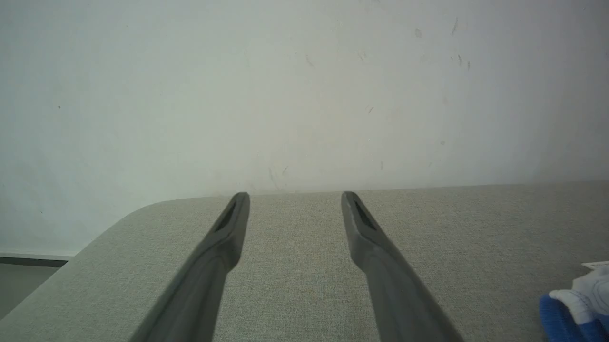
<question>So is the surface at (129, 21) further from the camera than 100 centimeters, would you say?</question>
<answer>no</answer>
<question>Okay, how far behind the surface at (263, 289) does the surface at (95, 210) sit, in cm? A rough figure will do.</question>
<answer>42 centimeters</answer>
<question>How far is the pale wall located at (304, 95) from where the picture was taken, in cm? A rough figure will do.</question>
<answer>47 centimeters</answer>
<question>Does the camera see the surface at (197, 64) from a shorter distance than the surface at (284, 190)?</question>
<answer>yes</answer>
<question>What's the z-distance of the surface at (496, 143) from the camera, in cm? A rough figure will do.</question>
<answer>49 centimeters</answer>
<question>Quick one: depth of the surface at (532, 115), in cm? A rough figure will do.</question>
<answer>45 centimeters</answer>
